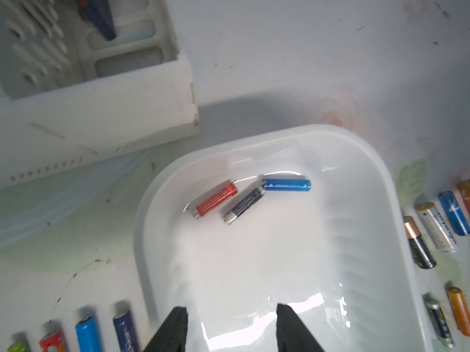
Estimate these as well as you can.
tool tip to the red battery at (53, 344) along axis: 2.8 centimetres
TCP vertical move in camera frame for the red battery at (53, 344): down
L/R offset from the gripper to the red battery at (53, 344): 13.9 centimetres left
the dark battery at (121, 319) offset from fingertips along pointing direction: 3.9 centimetres
the blue battery at (448, 200) side relative to gripper (left/right): right
the dark battery at (121, 319) L/R of the fingertips: left
end effector to the blue battery at (448, 200) axial: 11.2 centimetres
